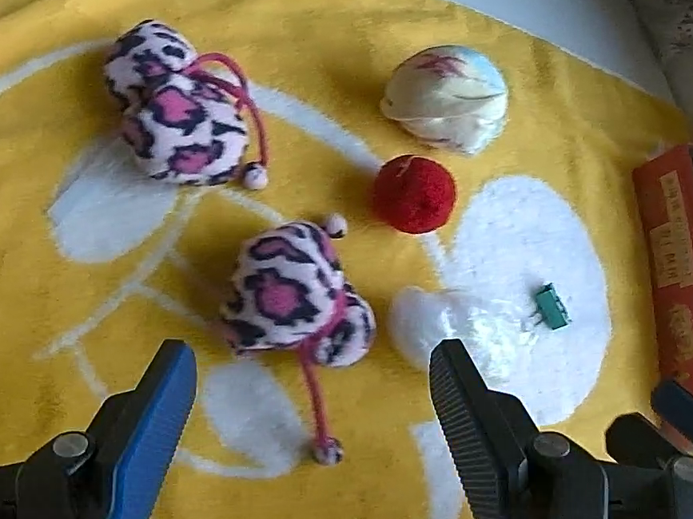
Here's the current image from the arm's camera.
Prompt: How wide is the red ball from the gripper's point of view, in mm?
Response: 39 mm

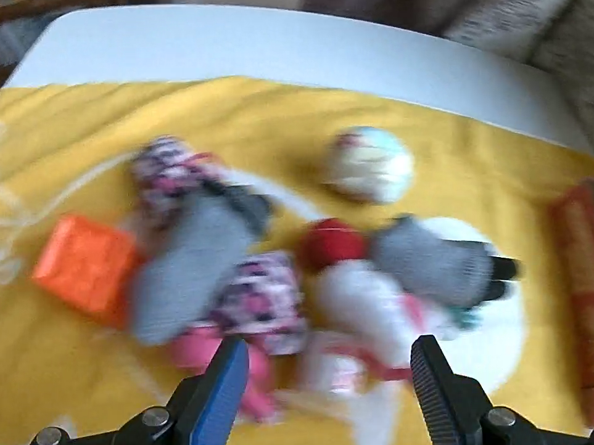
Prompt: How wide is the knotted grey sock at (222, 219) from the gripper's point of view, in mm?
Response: 40 mm

